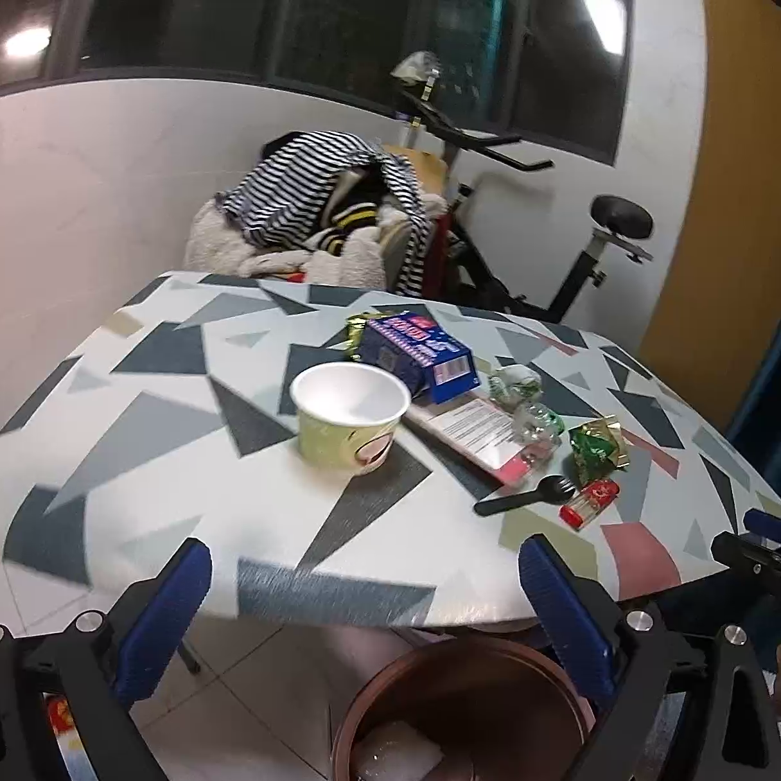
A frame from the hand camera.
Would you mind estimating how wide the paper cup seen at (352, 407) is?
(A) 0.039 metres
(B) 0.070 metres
(B)
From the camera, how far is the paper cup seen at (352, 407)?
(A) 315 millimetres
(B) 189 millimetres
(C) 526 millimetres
(A)
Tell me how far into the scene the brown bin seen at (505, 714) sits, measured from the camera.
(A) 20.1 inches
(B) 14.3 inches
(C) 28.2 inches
(B)
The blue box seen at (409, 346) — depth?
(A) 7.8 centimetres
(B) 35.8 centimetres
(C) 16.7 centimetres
(B)
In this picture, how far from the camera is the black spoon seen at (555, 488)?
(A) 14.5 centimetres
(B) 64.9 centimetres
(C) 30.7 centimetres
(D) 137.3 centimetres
(C)
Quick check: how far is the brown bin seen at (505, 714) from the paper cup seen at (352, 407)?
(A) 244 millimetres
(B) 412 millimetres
(B)
